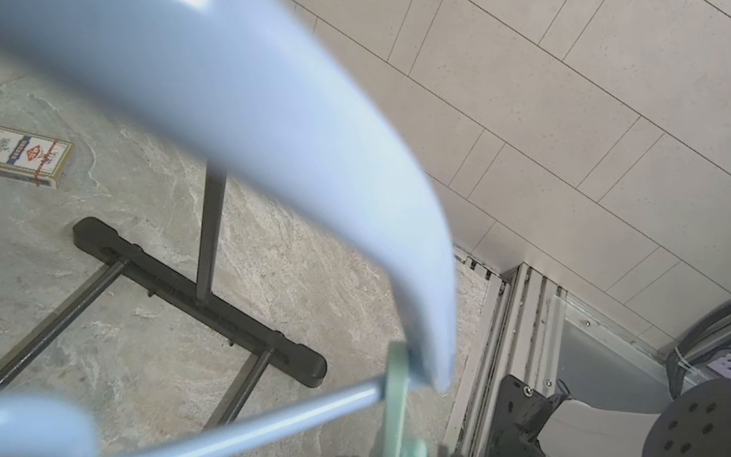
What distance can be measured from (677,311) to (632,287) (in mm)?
78

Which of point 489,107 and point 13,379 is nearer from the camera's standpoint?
point 13,379

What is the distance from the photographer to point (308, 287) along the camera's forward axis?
0.612 m

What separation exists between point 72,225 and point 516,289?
2.038 ft

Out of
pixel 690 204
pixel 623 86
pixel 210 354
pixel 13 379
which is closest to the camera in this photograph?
pixel 13 379

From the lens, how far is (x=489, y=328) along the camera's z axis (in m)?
0.677

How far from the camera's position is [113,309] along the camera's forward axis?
51.4 centimetres

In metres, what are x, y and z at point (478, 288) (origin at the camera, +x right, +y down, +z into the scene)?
(0.183, 0.090, 0.716)

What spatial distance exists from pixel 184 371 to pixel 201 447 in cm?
43.2

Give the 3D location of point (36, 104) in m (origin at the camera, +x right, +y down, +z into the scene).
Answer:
(-0.430, -0.156, 0.636)

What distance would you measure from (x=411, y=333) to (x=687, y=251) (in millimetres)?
737

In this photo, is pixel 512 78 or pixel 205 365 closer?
pixel 205 365

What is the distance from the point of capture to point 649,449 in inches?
9.22

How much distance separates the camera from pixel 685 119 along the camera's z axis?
54.9 centimetres

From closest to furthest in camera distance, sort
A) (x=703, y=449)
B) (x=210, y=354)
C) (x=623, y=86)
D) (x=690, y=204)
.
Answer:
(x=703, y=449)
(x=210, y=354)
(x=623, y=86)
(x=690, y=204)

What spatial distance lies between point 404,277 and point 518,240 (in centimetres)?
74.4

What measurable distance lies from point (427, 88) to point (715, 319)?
1.848 ft

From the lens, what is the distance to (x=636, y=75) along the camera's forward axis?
1.792 ft

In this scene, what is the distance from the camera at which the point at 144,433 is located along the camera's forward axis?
45.3cm

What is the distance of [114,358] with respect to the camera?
488 millimetres

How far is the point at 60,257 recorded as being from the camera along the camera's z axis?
20.82 inches

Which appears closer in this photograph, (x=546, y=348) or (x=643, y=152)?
(x=643, y=152)

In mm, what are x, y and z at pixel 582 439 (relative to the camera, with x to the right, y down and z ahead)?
(177, 160, 358)
